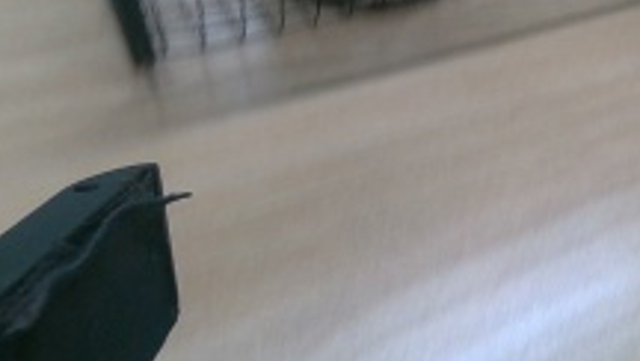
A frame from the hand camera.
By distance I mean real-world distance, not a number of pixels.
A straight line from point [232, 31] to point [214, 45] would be 10 mm long.
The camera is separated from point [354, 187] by 192 mm.
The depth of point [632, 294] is 168 mm.
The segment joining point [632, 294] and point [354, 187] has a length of 86 mm.
